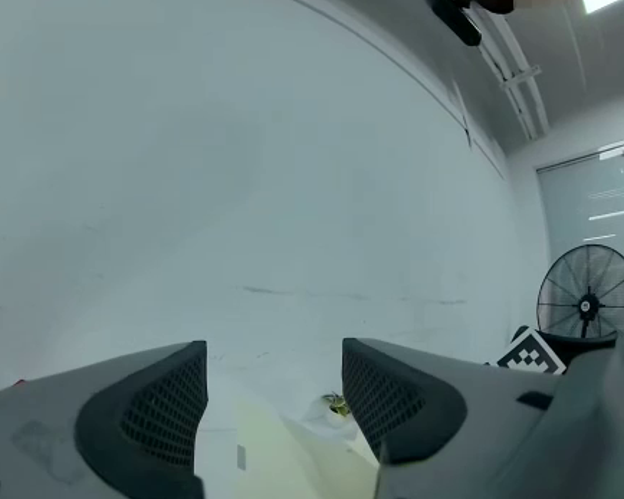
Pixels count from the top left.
Of the spot at [334, 396] and the spot at [351, 107], the one with the larger depth is the spot at [351, 107].
Looking through the camera, the spot at [295, 74] is about five hundred five millimetres away.
Measured from the camera, the spot at [302, 406] is four hundred forty-seven millimetres away.
The real-world distance between the spot at [334, 396] and the spot at [295, 74] is approximately eight hundred fifty-five millimetres.
The spot at [273, 377] appears at a camera distance of four hundred sixteen millimetres.
